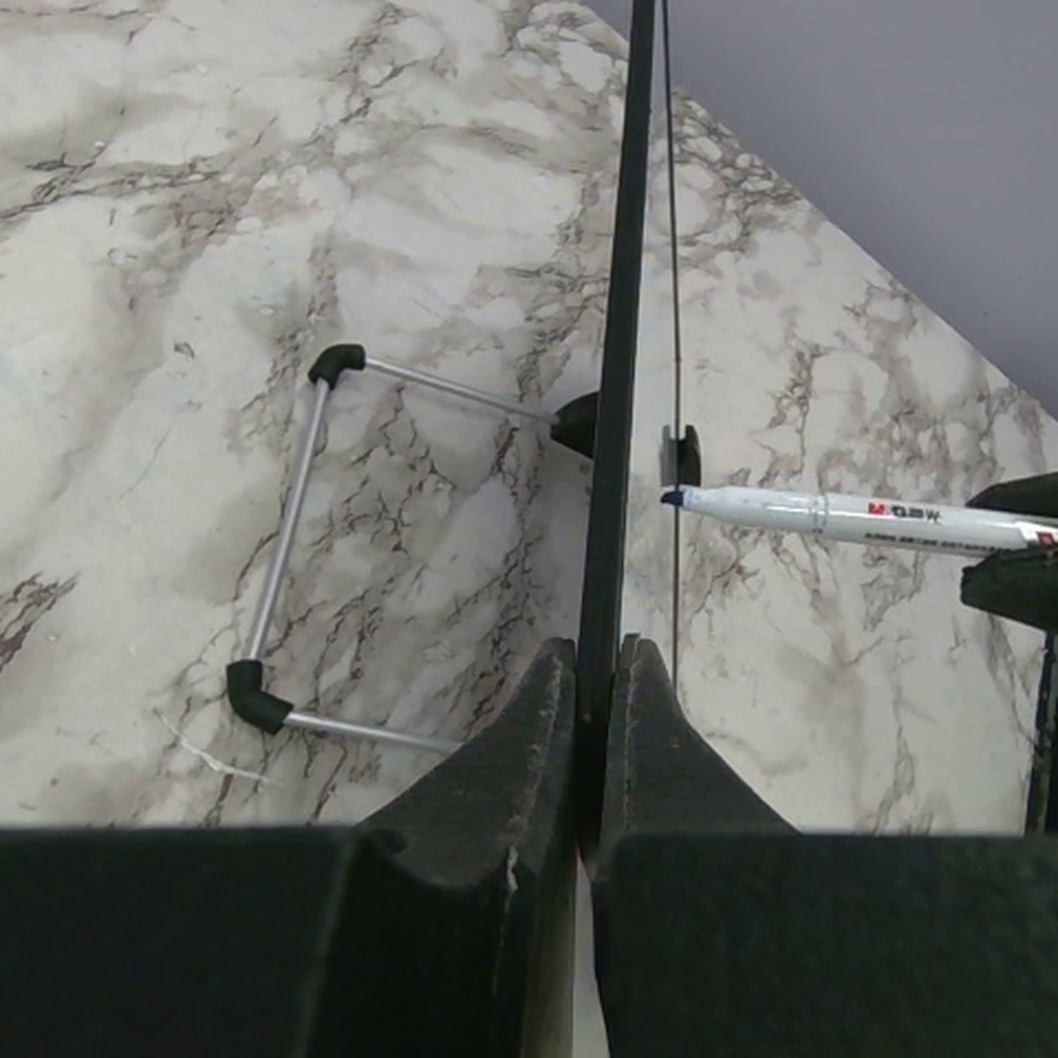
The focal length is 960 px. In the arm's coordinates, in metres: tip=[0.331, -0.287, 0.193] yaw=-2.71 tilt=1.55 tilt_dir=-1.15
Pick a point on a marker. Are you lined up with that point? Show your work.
Marker: pixel (856, 519)
Going straight down, the gripper lands at: (315, 947)
Gap right in the image ≈ 0.054 m
Gap up in the image ≈ 0.046 m
Image right, in the arm's axes = (cos(yaw), sin(yaw)) = (cos(-2.71), sin(-2.71)) = (-0.908, -0.418)
Image up, in the arm's axes = (-sin(yaw), cos(yaw)) = (0.418, -0.908)
Move = gap right × image right + gap up × image up = 0.054 × (-0.908, -0.418) + 0.046 × (0.418, -0.908) = (-0.030, -0.064) m
New position = tip + move = (0.331, -0.287) + (-0.030, -0.064) = (0.301, -0.351) m
Distance to move = √((-0.030)² + (-0.064)²) = 0.071 m
Lined up (within 0.02 m)? 0.071 ≥ 0.02, so no
